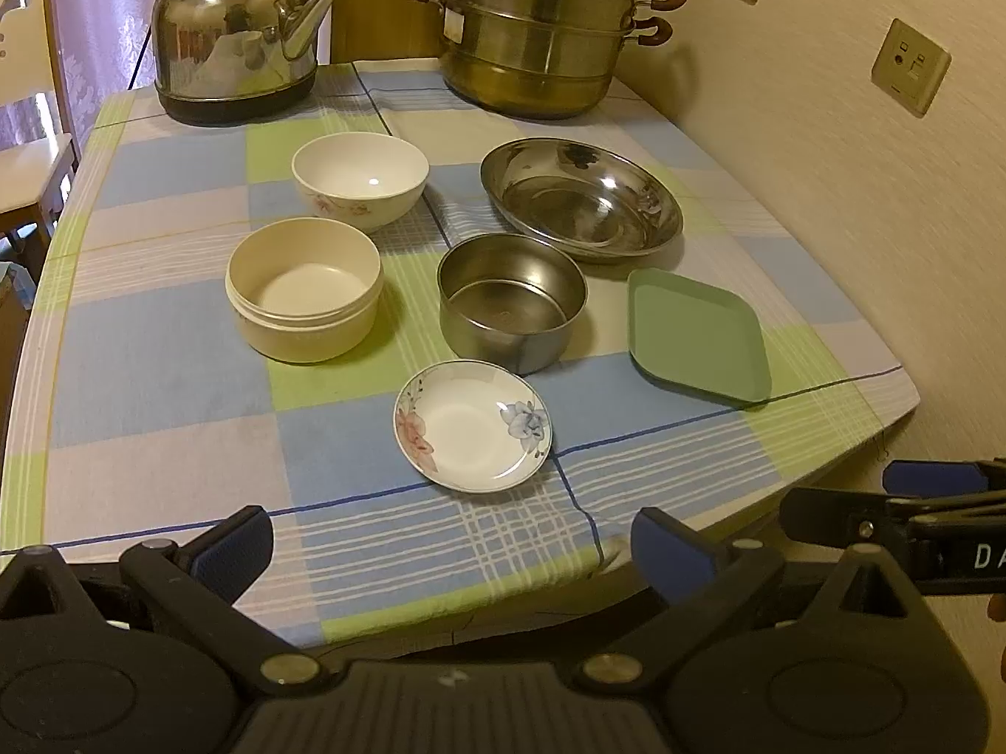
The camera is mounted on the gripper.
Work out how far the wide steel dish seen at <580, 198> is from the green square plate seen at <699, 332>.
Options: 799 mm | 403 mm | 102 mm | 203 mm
203 mm

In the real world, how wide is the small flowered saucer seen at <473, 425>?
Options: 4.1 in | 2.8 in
4.1 in

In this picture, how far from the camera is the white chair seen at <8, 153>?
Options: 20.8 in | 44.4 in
44.4 in

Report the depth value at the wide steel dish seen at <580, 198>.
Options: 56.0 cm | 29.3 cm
56.0 cm

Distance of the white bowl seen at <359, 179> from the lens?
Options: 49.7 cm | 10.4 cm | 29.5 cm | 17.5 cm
49.7 cm

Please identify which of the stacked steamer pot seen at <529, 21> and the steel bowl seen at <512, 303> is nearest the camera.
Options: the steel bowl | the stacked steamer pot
the steel bowl

